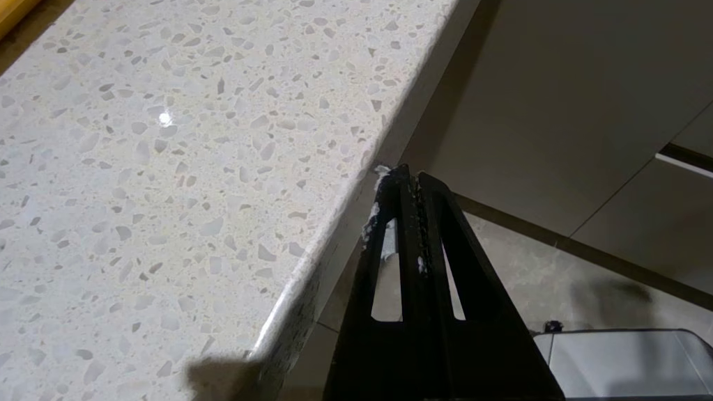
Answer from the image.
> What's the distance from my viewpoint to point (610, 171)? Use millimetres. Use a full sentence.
The estimated depth of point (610, 171) from the camera is 676mm.
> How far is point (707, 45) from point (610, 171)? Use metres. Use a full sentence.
The segment joining point (707, 45) and point (610, 171) has a length of 0.260m.
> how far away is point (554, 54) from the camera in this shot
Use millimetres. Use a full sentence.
Seen from the camera, point (554, 54) lies at a depth of 542mm.
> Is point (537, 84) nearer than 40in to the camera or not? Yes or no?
yes
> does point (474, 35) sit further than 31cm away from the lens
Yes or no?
yes
